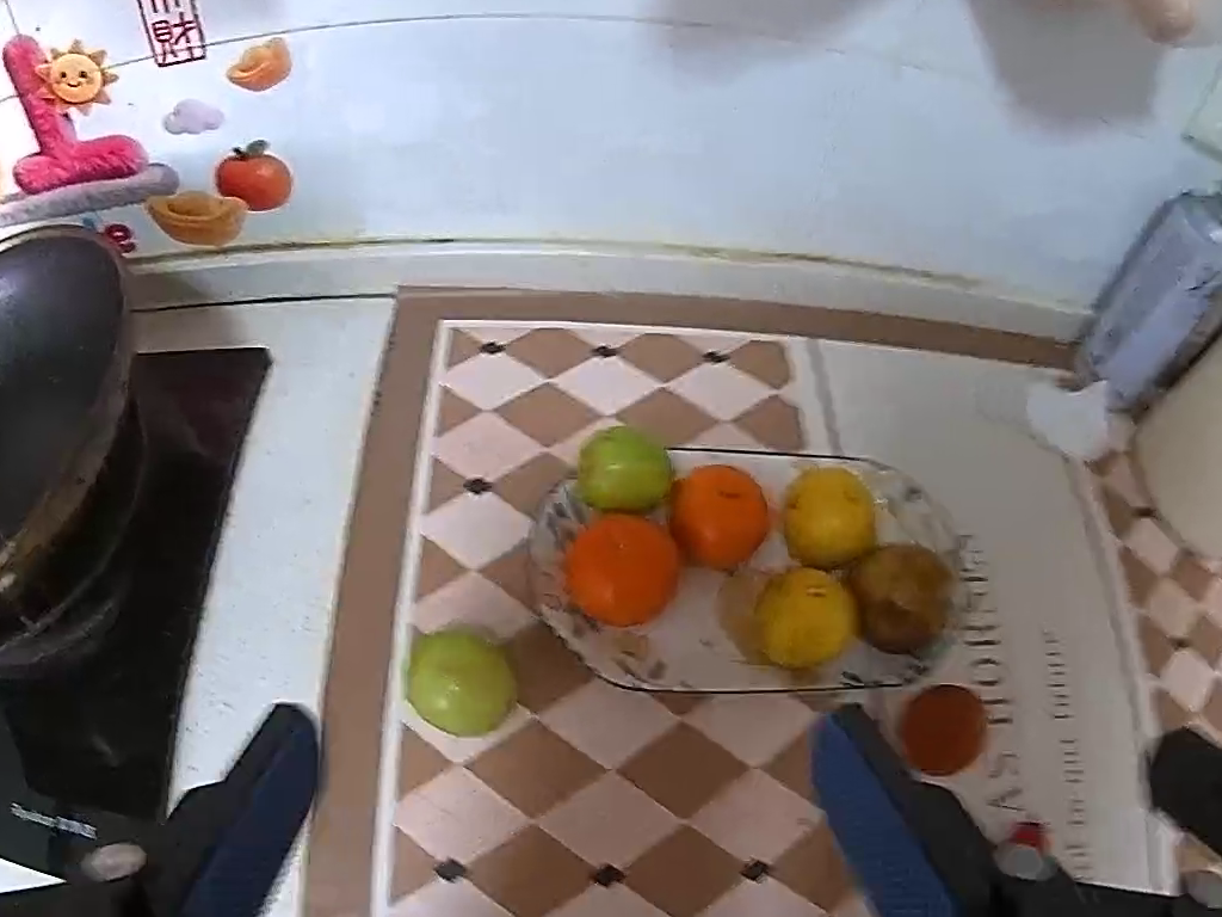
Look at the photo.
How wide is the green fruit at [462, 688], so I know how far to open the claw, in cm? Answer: 5.5 cm
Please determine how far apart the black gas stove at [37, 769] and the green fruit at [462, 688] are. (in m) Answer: 0.292 m
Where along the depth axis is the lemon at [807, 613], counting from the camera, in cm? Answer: 37.1 cm
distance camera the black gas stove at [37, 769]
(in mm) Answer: 354 mm
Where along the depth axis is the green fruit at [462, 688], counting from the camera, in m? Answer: 0.354 m
